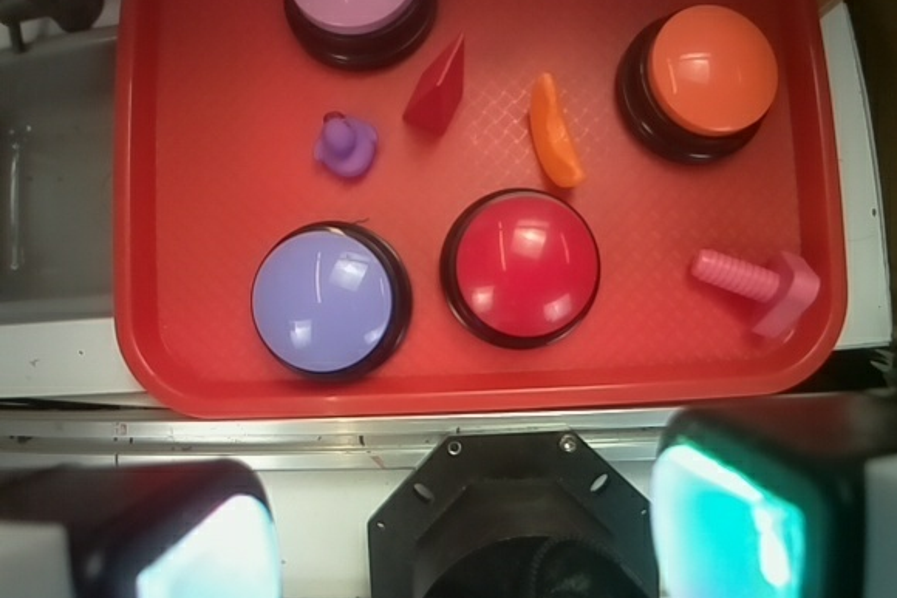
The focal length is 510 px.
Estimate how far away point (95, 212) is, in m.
0.28
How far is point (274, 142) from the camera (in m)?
0.28
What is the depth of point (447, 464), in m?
0.26
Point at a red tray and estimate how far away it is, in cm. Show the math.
Pixel: (225, 102)
Edge pixels: (116, 173), (837, 173)
Size in pixels = 837 - 116 = 721 px
True size ≈ 40.3 cm
Depth = focal length * true size / size in pixels = 510 * 40.3 / 721 = 28.5 cm
